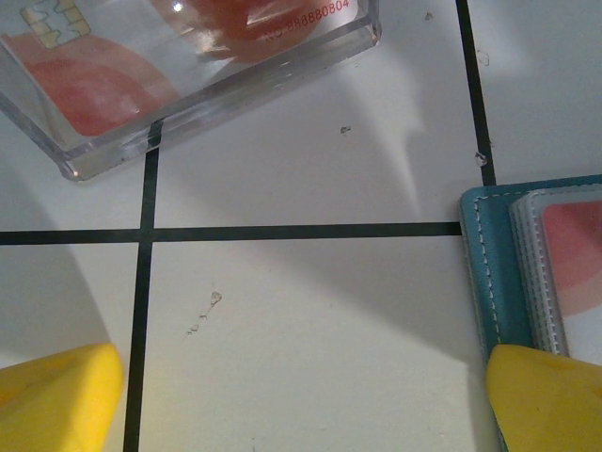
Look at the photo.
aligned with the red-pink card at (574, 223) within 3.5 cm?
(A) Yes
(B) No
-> (B) No
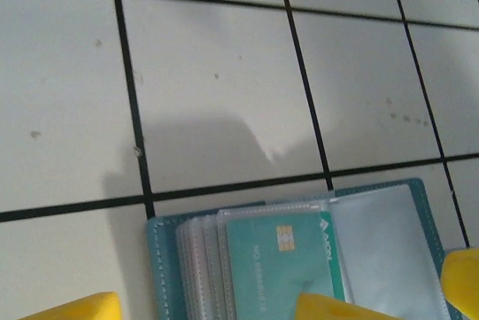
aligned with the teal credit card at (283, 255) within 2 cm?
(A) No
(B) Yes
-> (A) No
